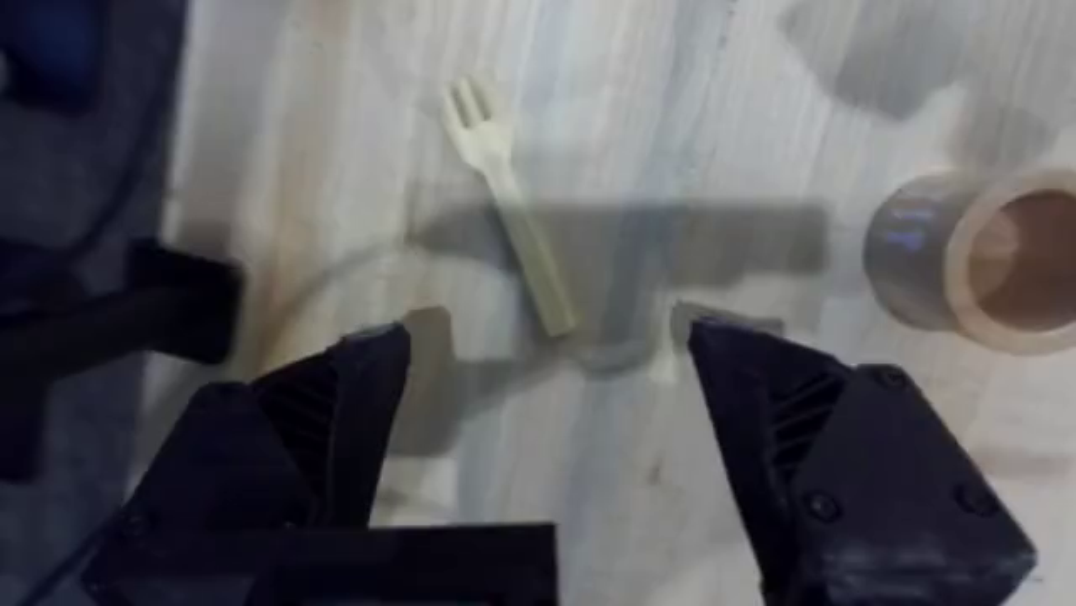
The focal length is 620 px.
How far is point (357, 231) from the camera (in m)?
0.265
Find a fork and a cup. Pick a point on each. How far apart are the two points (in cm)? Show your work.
Fork: at (510, 201), depth ~ 25.7 cm
Cup: at (986, 253), depth ~ 23.1 cm
Difference in the image plane ~ 18.2 cm
Depth difference = 25.7 - 23.1 = 2.6 cm
Total distance = sqrt(difference in the image plane**2 + depth difference**2) = sqrt(18.2**2 + 2.6**2) = 18.4 cm
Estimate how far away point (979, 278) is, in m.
0.234
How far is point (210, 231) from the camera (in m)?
0.271
